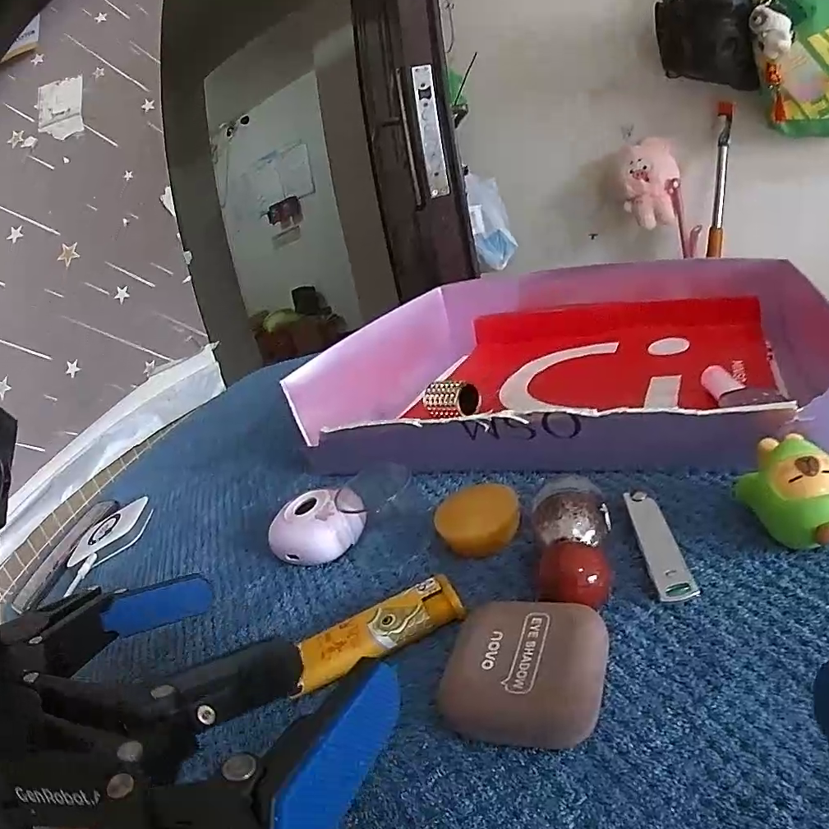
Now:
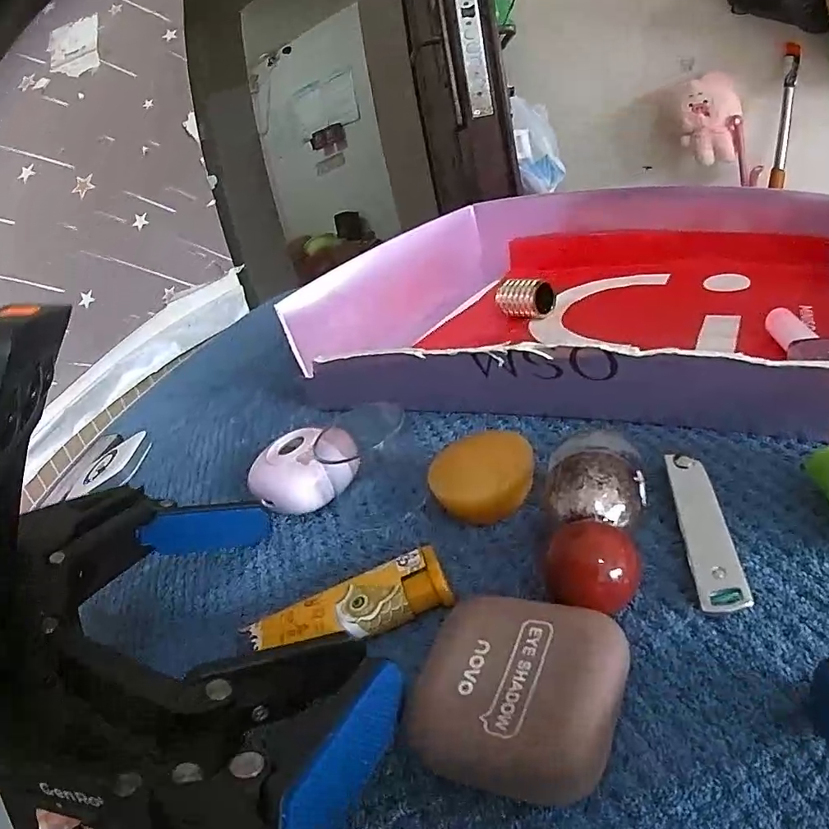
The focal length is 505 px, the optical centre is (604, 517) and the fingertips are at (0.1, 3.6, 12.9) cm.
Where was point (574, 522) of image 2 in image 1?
[557, 544]
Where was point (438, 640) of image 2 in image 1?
[459, 636]
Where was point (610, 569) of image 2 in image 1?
[588, 575]
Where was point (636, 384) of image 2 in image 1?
[596, 439]
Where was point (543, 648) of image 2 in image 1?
[543, 631]
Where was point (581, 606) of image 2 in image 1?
[568, 602]
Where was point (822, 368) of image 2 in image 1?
[742, 412]
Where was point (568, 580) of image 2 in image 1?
[556, 586]
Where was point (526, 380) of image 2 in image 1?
[506, 442]
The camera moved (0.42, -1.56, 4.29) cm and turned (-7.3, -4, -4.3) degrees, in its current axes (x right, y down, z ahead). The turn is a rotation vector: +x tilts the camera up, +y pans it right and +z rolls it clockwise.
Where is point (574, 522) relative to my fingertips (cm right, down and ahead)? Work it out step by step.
Same point in image 1: (557, 544)
Lens distortion: small
With the camera's turn undone = (557, 544) rotated by (7.3, 4, 4.3) degrees = (593, 477)
Disparity in y = 477 − 522 = -45 px
Pixels from centre = 477 − 517 = -40 px
Depth = (focal length × move down − pixels from centre × move ahead) / disparity = (505 × (-1.56) − (-40) × 4.29) / (-45) = (-787.8 − (-171.6)) / (-45) = -616.2 / (-45) = 13.7 cm
Right of the camera = (x − centre x) × depth / focal length = (574 − 604) × 13.7 / 505 = -0.8 cm
Down from the camera = (y − centre y) × depth / focal length = (522 − 517) × 13.7 / 505 = 0.1 cm
Offset = (right, down, depth) − fingertips = (-0.8, 0.1, 13.7) − (0.1, 3.6, 12.9) = (-0.9, -3.5, 0.8) cm
If I closed now, would that point be between the fingertips? no
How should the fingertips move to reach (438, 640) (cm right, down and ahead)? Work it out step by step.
Same point in image 1: (459, 636)
Lens distortion: small
With the camera's turn undone = (459, 636) rotated by (7.3, 4, 4.3) degrees = (493, 559)
Disparity in y = 559 − 640 = -81 px
Pixels from centre = 559 − 517 = 42 px
Depth = (focal length × move down − pixels from centre × move ahead) / disparity = (505 × (-1.56) − 42 × 4.29) / (-81) = (-787.8 − 180.18) / (-81) = -967.98 / (-81) = 12.0 cm
Right of the camera ≈ -4.2 cm
Down from the camera ≈ 3.1 cm
Offset = (right, down, depth) − fingertips = (-4.2, 3.1, 12.0) − (0.1, 3.6, 12.9) = (-4.3, -0.5, -0.9) cm
If I closed now, would that point be between the fingertips? maybe
